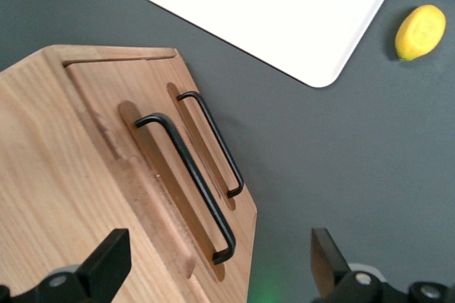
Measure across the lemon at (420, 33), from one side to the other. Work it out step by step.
Actual size ≈ 6.1 cm
Edges: (403, 21), (436, 46)
Size in pixels = √((436 − 403)² + (46 − 21)²) = 41 px
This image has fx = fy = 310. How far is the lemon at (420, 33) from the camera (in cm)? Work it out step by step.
Distance = focal length × actual size / size in pixels = 310 × 6.1 / 41 = 46.1 cm
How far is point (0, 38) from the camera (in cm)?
58.3
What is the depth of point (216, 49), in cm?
53.3
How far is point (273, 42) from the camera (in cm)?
51.4
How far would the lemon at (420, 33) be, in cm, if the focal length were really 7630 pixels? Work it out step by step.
Distance = focal length × actual size / size in pixels = 7630 × 6.1 / 41 = 1135.2 cm
